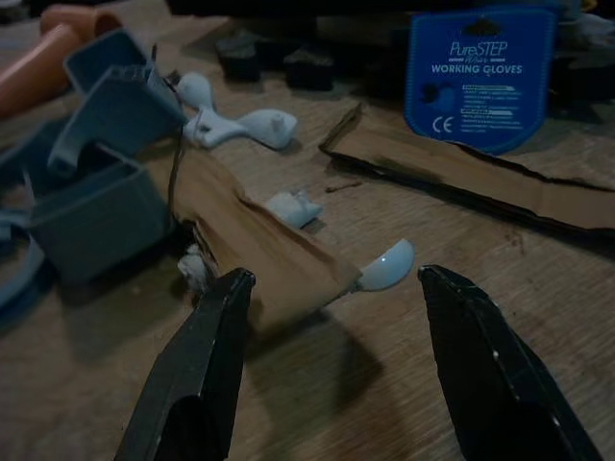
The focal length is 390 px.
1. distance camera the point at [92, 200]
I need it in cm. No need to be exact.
About 14 centimeters.
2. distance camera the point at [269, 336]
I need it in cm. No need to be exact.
About 13 centimeters.
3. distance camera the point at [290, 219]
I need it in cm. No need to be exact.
About 16 centimeters.
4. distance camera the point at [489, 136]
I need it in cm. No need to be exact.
About 20 centimeters.
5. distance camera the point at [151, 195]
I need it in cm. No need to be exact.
About 15 centimeters.
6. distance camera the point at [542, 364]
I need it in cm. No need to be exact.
About 7 centimeters.
